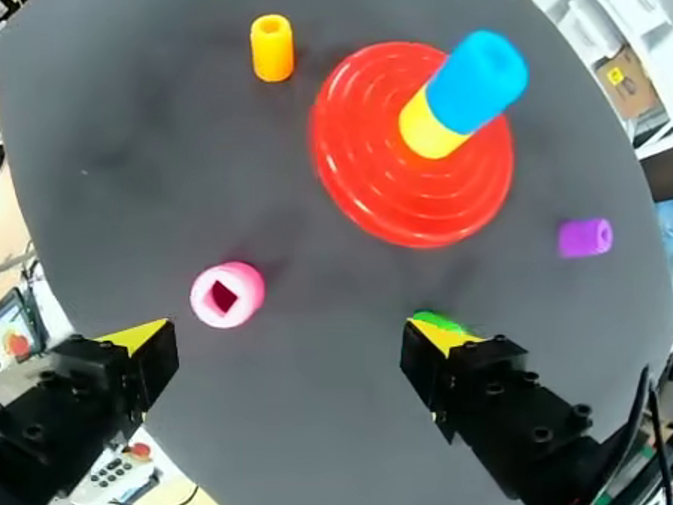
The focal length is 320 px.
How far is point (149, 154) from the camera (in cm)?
23.4
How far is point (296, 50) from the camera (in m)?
0.249
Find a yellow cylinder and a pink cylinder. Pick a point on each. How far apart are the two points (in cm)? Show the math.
Yellow cylinder: pixel (273, 41), depth ≈ 19.6 cm
Pink cylinder: pixel (226, 295), depth ≈ 18.7 cm
Offset across the image ≈ 17.2 cm
Depth offset = 19.6 - 18.7 = 0.9 cm
Straight-line distance = √(offset across the image² + depth offset²) = √(17.2² + 0.9²) = 17.2 cm
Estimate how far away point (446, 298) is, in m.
0.223
